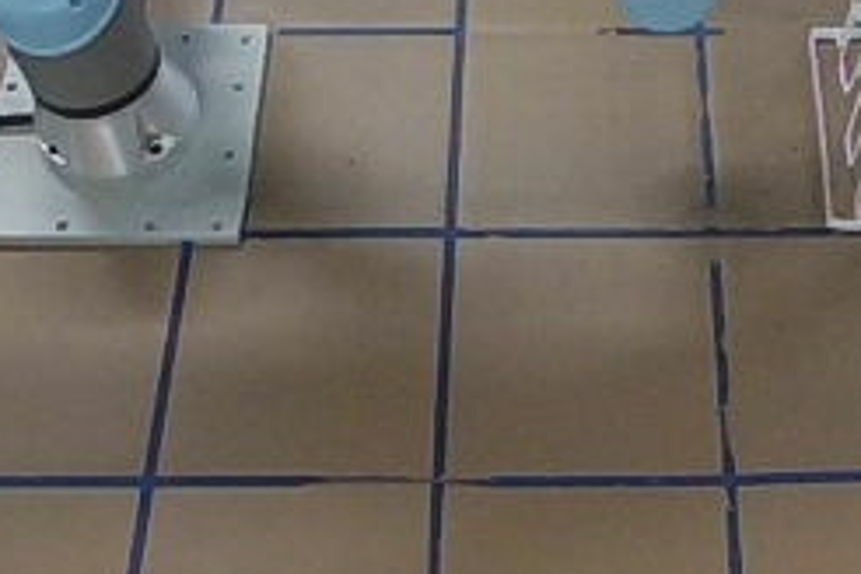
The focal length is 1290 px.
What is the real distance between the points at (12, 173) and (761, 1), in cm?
74.4
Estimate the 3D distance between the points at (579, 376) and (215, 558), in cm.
33.3
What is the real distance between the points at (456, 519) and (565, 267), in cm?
25.1
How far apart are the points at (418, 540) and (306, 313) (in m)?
0.238
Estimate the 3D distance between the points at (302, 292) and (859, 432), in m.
0.499
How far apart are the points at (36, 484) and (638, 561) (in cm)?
49.7
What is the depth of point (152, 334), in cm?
112.9
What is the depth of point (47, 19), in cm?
102.2
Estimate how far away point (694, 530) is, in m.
1.038
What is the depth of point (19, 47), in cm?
105.2
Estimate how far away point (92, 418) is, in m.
1.090
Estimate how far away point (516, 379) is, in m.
1.106
